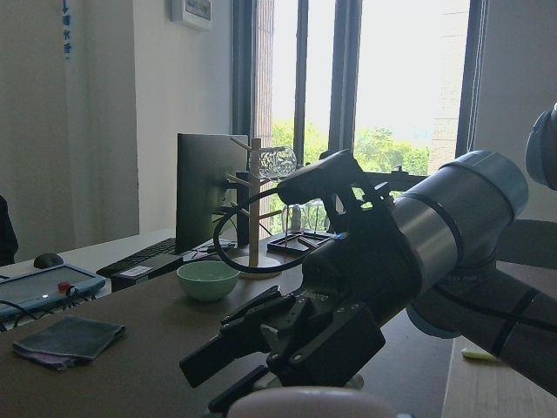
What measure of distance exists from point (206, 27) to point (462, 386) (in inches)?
107.61

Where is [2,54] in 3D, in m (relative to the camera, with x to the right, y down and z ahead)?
(-1.662, -0.943, 2.413)

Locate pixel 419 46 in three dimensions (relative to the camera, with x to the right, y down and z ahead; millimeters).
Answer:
(882, -1031, 2531)

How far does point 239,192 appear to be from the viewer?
4.217 feet

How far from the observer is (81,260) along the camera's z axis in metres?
1.397

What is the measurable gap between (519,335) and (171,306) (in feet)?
2.102

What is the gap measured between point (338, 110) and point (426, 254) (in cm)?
261.5

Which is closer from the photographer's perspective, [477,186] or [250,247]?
[477,186]

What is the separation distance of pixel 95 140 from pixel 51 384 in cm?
222.8

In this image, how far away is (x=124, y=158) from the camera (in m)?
2.439

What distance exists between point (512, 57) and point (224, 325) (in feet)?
6.989

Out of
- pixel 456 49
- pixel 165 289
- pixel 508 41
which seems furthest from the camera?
pixel 456 49

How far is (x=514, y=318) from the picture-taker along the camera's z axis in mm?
353

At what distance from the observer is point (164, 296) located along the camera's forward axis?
2.839 feet

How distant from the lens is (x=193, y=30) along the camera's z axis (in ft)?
8.854

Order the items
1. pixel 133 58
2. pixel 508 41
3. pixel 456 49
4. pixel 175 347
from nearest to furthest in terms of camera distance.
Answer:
pixel 175 347, pixel 508 41, pixel 133 58, pixel 456 49

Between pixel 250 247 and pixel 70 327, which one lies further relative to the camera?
pixel 250 247

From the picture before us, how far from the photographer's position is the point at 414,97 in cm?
259.4

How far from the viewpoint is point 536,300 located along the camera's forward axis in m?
0.356

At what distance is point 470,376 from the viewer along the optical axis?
574 millimetres

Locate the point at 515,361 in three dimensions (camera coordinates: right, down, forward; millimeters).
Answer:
(209, 133, 356)

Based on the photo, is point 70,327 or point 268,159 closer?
point 70,327

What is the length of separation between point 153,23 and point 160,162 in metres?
0.817
